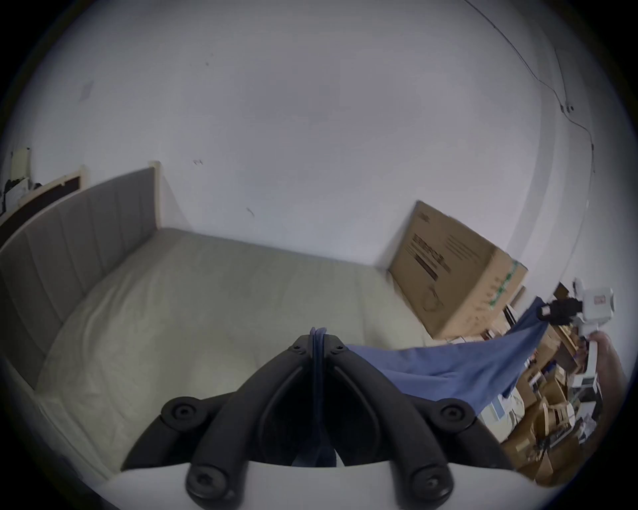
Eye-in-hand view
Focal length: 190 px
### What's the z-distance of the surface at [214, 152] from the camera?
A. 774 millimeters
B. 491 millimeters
A

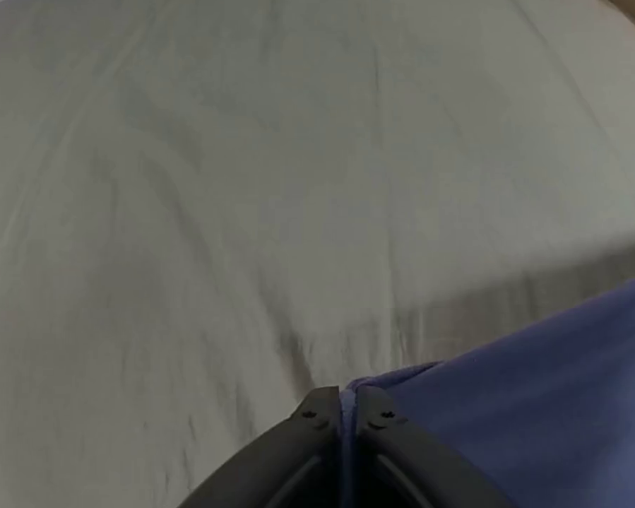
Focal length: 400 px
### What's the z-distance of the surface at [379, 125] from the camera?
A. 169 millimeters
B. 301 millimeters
B

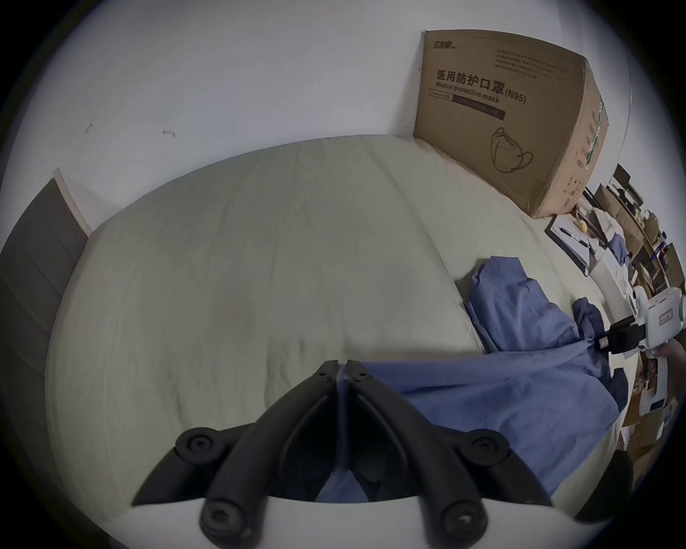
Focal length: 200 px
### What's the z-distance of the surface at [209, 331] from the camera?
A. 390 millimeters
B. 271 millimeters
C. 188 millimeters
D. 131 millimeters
C

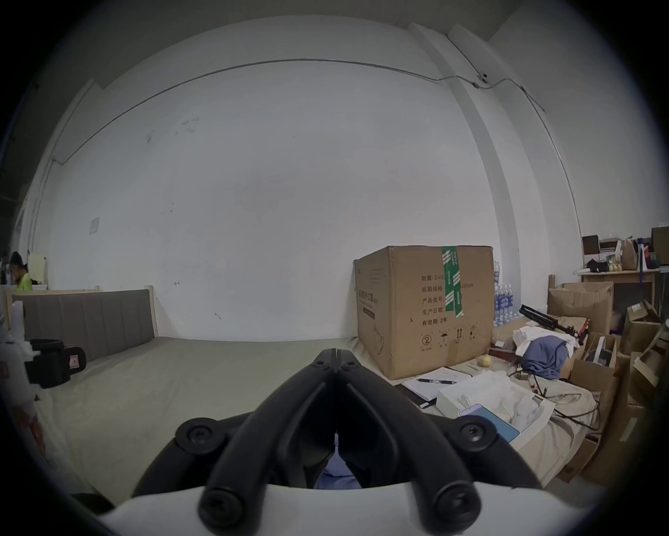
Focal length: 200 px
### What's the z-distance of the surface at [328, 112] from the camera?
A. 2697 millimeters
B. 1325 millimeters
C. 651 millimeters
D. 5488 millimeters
B

